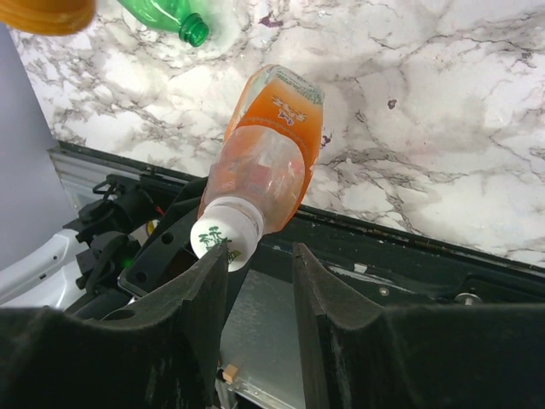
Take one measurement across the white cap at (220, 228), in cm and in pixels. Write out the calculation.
Real size ≈ 2.9 cm
Opposite edges: (199, 218), (256, 245)
Apparent size = √((256 − 199)² + (245 − 218)²) = 63 px
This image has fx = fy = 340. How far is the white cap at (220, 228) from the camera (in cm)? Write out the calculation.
Depth = focal length × real size / apparent size = 340 × 2.9 / 63 = 15.7 cm
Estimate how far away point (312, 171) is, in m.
0.196
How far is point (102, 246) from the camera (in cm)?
36.5
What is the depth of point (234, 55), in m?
0.375
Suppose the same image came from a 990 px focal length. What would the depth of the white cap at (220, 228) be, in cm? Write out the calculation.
Depth = focal length × real size / apparent size = 990 × 2.9 / 63 = 45.6 cm
